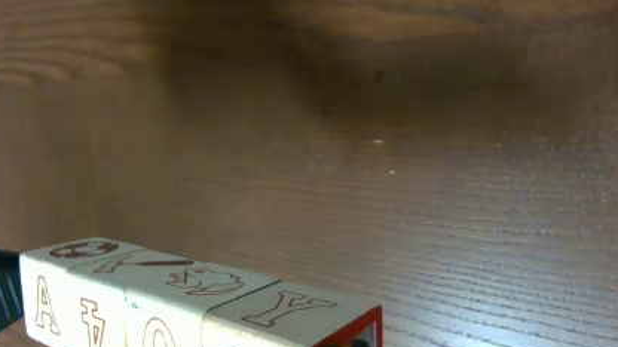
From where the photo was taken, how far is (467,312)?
225 mm

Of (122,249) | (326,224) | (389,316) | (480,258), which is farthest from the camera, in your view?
(326,224)

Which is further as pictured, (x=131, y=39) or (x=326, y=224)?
(x=131, y=39)

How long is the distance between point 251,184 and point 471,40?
151 millimetres

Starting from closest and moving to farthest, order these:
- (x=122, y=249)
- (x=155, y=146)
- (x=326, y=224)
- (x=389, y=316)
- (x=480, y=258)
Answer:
(x=122, y=249) < (x=480, y=258) < (x=389, y=316) < (x=326, y=224) < (x=155, y=146)

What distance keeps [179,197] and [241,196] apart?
0.059 m

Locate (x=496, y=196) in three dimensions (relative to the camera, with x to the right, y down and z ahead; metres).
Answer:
(0.087, 0.011, 0.217)

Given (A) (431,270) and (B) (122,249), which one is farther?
(A) (431,270)

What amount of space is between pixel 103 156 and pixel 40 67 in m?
0.118

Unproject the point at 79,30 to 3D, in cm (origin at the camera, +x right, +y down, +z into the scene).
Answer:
(-18.4, -11.5, 40.5)

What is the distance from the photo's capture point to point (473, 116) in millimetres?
223

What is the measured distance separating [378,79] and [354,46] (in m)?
0.023

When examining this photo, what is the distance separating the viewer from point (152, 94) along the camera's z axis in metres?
0.354

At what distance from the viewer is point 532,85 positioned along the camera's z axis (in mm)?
208

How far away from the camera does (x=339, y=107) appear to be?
26.5 centimetres

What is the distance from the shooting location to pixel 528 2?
21.0cm

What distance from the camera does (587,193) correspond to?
0.642 feet

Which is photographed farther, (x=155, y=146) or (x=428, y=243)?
(x=155, y=146)

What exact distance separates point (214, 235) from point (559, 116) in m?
0.217

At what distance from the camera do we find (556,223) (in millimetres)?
203

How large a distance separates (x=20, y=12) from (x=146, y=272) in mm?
421

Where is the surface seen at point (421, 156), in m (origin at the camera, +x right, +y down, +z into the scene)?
(0.056, -0.008, 0.238)

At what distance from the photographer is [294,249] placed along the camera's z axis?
28.3 centimetres
